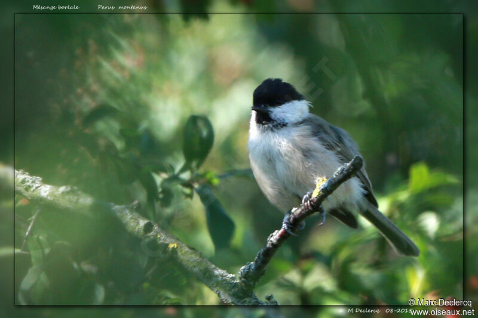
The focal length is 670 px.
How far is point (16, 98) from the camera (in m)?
0.276
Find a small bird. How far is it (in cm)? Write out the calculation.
Location: (308, 160)
Edge pixels: (253, 93), (403, 255)
Size in pixels = √((403 - 253)² + (255 - 93)²) = 221 px
Real size ≈ 10.8 cm
Depth = focal length · real size / size in pixels = 670 · 10.8 / 221 = 32.7 cm
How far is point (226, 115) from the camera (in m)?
0.387
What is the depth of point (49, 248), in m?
0.266
